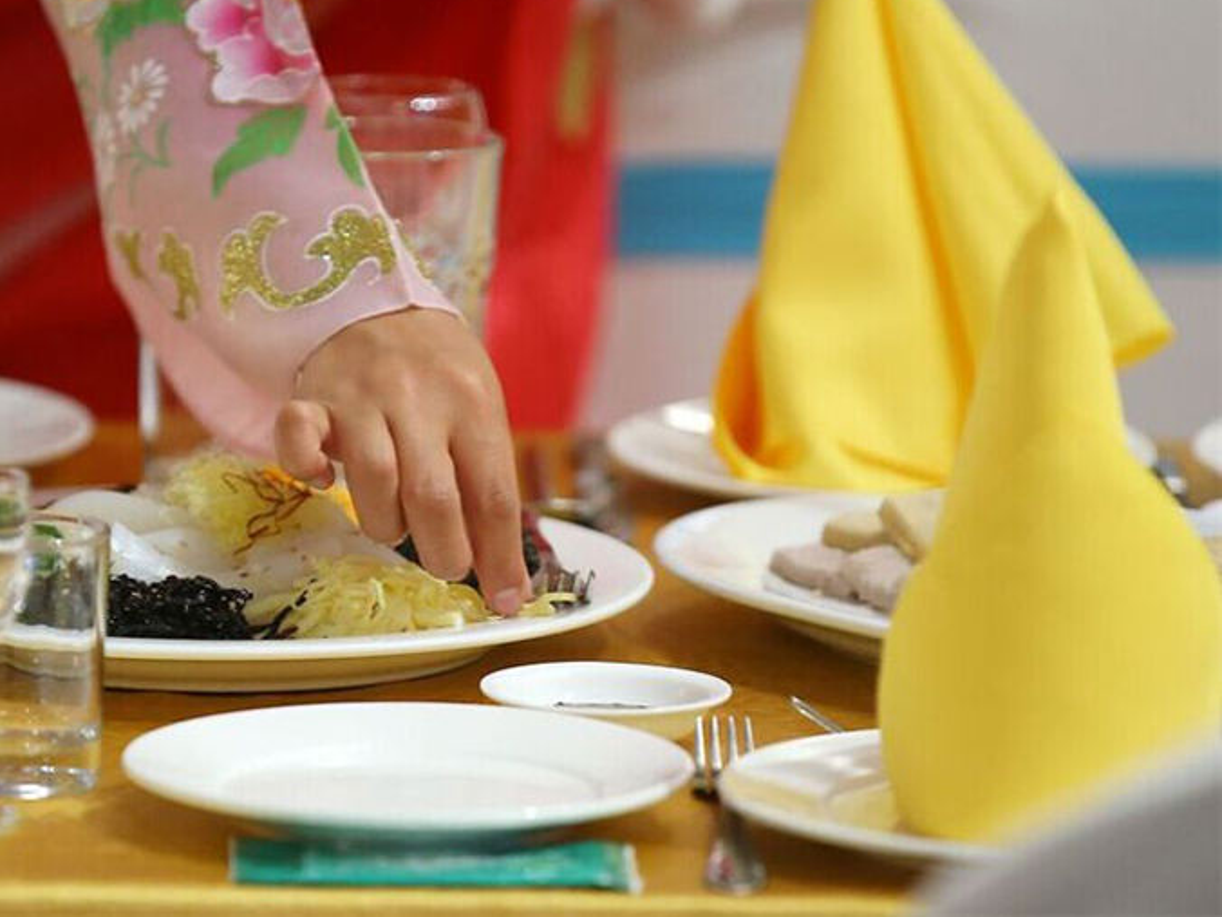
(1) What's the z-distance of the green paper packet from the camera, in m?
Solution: 1.35 meters
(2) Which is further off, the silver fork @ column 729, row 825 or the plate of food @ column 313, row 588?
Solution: The plate of food
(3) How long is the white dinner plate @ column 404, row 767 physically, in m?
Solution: 0.22 meters
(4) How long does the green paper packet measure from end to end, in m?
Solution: 0.15 meters
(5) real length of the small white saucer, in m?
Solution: 0.10 meters
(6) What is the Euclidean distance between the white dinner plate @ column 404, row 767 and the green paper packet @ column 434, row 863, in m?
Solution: 0.10 meters
